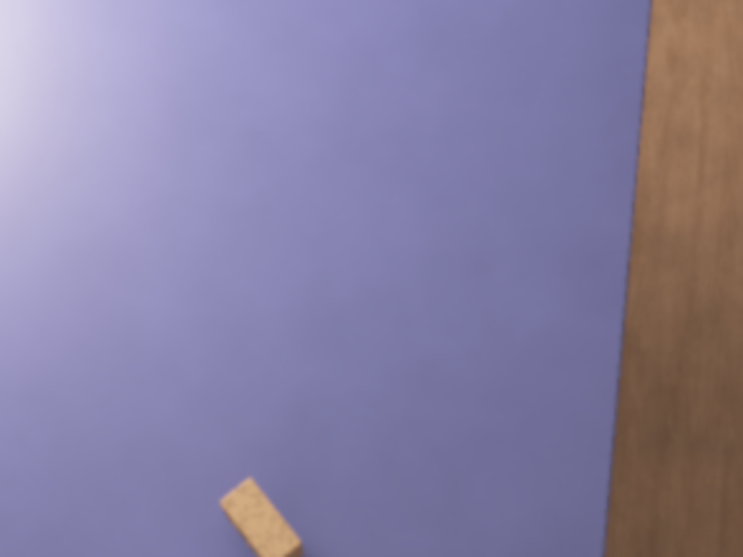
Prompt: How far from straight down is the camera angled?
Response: 17 deg

